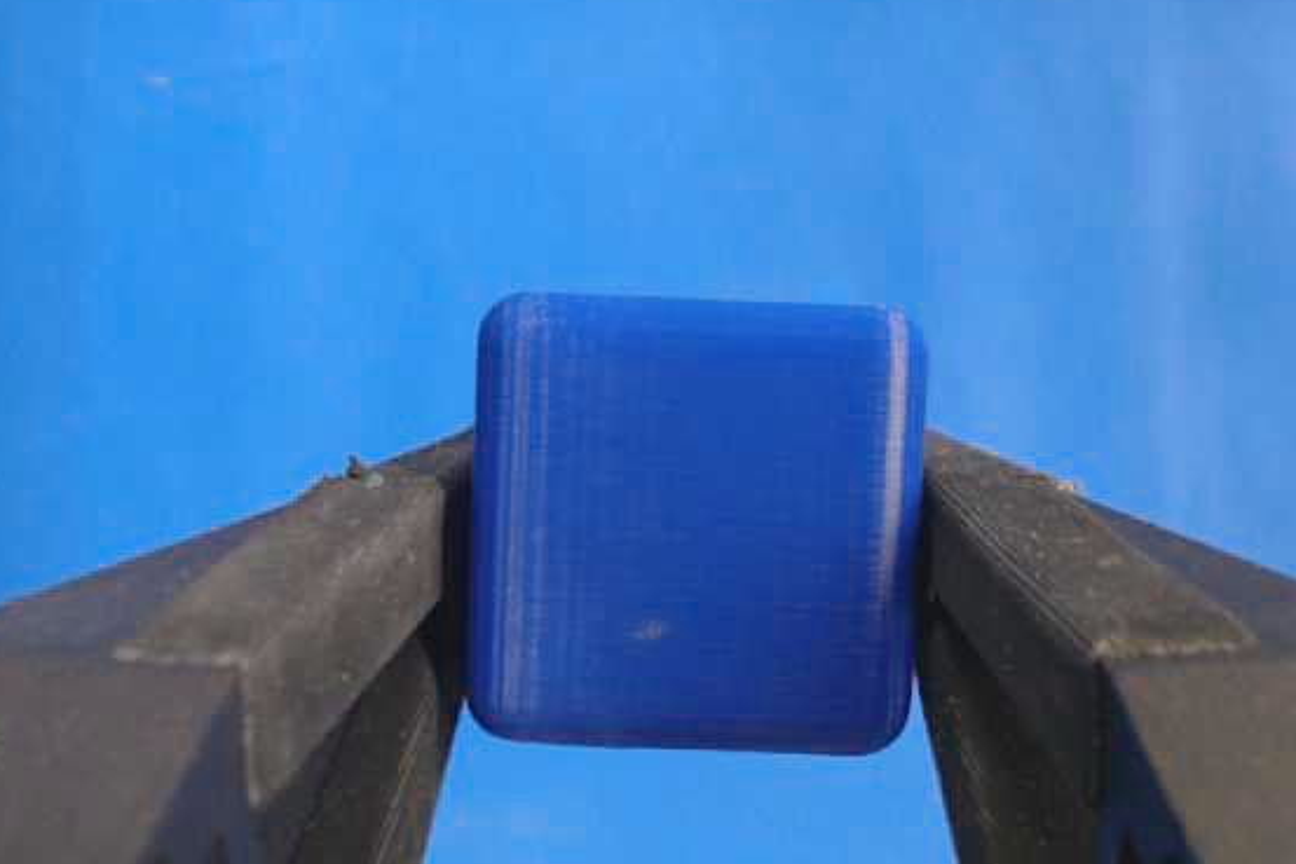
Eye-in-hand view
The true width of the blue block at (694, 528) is 4.0 cm.
